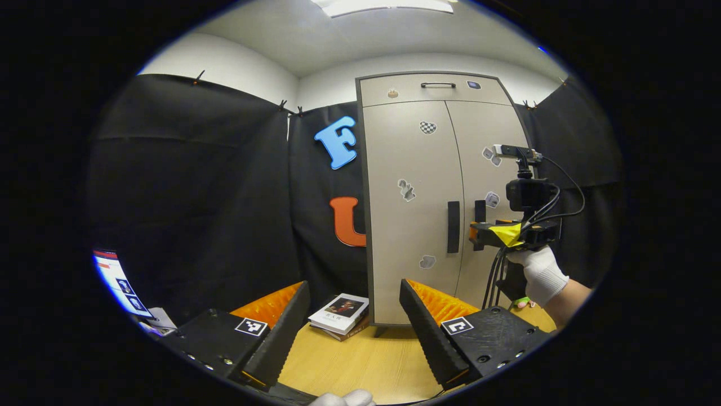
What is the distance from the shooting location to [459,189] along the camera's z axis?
411mm

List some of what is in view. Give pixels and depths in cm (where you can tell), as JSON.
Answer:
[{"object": "shoe cabinet", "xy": [417, 208], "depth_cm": 44.1}, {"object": "wooden worktop", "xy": [360, 361]}]

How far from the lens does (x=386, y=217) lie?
0.461 m

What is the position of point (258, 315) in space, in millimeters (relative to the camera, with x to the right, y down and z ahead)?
(-64, 79, 77)

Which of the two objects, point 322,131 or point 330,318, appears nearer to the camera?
point 330,318

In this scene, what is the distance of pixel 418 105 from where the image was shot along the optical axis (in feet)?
1.383

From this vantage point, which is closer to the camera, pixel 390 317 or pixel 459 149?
pixel 459 149

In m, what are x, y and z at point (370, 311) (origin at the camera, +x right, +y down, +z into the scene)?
(0.034, 0.401, 0.493)

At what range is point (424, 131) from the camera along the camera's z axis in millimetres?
423

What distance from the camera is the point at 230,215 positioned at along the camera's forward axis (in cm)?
62.2

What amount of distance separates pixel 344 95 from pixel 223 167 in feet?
3.895

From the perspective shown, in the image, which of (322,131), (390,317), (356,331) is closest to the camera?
(390,317)

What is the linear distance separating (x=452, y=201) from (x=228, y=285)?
3.029 ft

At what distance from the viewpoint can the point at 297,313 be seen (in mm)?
101

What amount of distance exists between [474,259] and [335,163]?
0.882 m

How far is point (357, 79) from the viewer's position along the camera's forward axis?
0.465 metres

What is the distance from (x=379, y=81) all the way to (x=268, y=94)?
4.095ft

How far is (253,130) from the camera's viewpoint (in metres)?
0.715
